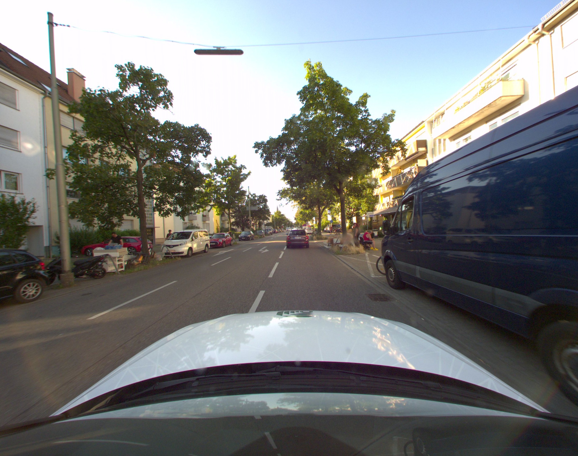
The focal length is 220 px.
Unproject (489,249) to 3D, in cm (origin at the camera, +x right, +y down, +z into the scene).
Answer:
(227, 23, 248)

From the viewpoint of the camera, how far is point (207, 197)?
25152 mm

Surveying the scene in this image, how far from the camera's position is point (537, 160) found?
1.98m

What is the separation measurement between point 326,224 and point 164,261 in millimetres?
49228

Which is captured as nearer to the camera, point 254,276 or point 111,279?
point 254,276

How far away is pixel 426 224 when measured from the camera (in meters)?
3.71

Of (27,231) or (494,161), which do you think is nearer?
(494,161)

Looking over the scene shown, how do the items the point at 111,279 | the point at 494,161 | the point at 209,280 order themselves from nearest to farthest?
the point at 494,161 → the point at 209,280 → the point at 111,279

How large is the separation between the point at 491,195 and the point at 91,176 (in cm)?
1298

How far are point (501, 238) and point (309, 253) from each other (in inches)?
431

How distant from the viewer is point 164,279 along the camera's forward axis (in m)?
7.63

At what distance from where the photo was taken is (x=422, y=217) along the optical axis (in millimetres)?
3810

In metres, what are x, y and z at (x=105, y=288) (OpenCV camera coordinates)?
(-5.84, 1.89, 7.11)

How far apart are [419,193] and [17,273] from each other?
378 inches

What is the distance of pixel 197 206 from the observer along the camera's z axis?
25527mm

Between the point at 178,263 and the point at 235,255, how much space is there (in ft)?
10.5

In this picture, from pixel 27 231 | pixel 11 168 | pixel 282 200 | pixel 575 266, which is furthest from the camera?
pixel 282 200

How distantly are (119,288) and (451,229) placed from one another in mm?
8482

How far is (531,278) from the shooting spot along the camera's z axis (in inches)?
80.0

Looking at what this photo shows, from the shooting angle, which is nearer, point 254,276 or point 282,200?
point 254,276

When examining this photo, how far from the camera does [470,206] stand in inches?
109

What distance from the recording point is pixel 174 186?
13103mm

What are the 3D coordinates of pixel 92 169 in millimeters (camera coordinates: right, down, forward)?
(-8034, -2383, 9162)
